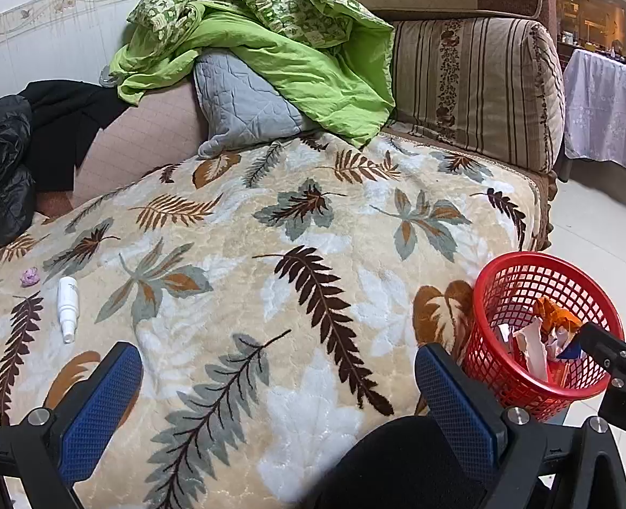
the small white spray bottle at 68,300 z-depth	317 mm
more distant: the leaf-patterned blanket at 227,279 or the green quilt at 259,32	The green quilt
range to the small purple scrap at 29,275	361 mm
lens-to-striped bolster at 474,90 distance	609 mm
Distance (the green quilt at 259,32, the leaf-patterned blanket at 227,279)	670 mm
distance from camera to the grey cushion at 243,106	691 mm
